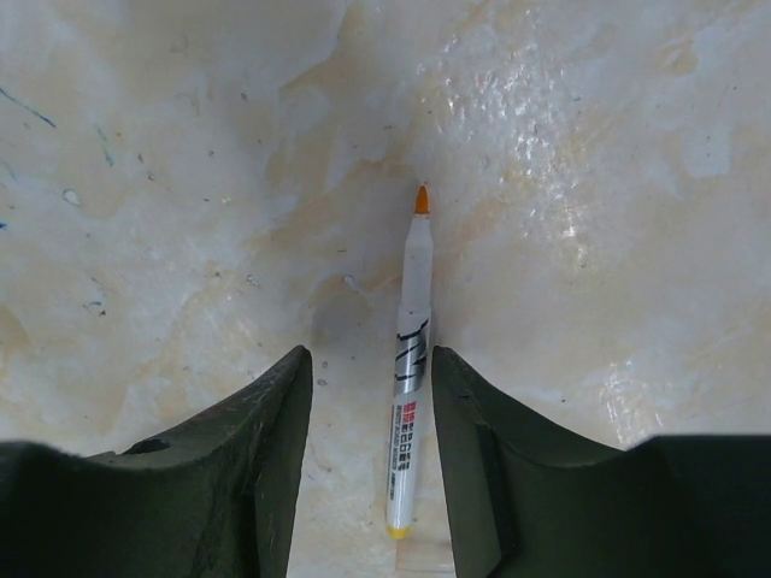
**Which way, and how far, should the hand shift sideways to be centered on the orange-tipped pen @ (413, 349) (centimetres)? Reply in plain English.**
The off-center distance of the orange-tipped pen @ (413, 349) from the gripper centerline is 1.2 centimetres to the right.

